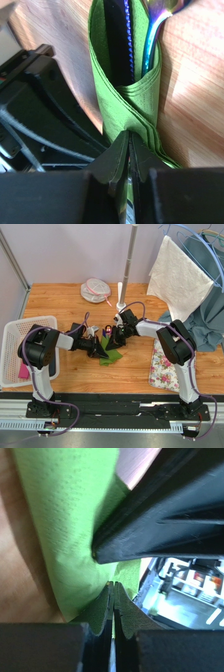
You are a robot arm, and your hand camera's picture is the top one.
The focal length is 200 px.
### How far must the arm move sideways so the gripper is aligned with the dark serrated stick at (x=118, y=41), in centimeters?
0.6 centimeters left

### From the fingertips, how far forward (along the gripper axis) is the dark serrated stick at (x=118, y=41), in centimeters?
1.2 centimeters

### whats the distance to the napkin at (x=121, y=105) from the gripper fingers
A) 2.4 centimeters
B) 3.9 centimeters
B

